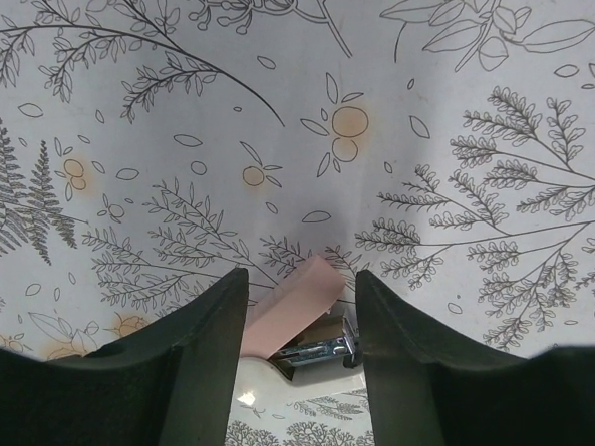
The spot at (457, 180) is at a depth of 13.9 cm.
The distance from the camera to the spot at (145, 293) comes out to 18.6 cm.
By my estimate, the spot at (104, 45) is 14.3 cm from the camera.
The camera is separated from the spot at (151, 354) by 7.0 cm.
